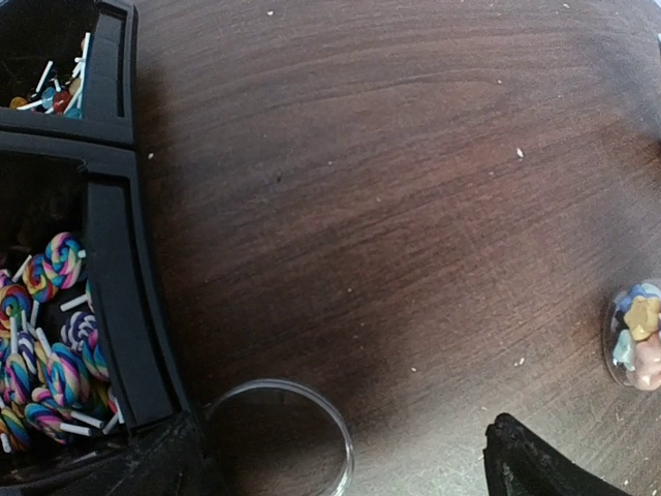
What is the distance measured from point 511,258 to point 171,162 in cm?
17.6

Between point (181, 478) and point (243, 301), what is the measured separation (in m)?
0.079

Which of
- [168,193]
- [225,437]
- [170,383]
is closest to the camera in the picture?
[170,383]

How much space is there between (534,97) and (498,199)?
0.090 metres

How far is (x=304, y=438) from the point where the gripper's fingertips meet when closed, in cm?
4.8

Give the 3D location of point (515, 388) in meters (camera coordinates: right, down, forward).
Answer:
(0.084, 0.061, 0.143)

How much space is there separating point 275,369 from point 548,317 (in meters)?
0.134

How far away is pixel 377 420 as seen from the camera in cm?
13.6

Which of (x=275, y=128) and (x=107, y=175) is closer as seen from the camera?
(x=107, y=175)

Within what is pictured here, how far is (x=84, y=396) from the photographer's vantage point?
0.108 meters

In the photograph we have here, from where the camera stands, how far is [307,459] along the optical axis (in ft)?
0.427

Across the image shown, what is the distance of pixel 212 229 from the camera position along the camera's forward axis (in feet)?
0.494

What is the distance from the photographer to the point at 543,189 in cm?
16.9

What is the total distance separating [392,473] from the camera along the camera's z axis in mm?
131

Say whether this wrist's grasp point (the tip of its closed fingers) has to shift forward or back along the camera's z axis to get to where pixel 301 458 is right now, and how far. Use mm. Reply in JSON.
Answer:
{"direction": "forward", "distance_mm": 37}

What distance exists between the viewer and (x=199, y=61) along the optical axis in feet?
0.571

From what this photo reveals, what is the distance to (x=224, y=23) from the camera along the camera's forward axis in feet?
0.600

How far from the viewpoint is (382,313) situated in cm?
14.7

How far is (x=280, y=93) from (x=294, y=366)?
137 mm

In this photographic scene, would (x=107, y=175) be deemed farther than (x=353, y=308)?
No

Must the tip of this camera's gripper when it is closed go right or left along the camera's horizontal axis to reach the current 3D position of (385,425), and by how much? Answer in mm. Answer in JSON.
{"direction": "right", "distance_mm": 19}

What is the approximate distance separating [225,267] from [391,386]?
0.089 m

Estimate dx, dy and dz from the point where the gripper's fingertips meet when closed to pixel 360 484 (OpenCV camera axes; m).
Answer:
(0.008, 0.045, 0.036)

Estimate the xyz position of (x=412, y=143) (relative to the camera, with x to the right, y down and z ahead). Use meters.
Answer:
(0.037, -0.059, 0.169)

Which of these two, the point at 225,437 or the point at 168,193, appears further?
the point at 168,193

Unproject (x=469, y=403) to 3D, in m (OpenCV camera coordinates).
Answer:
(0.059, 0.065, 0.140)

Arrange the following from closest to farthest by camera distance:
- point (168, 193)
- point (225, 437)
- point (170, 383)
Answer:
point (170, 383)
point (225, 437)
point (168, 193)
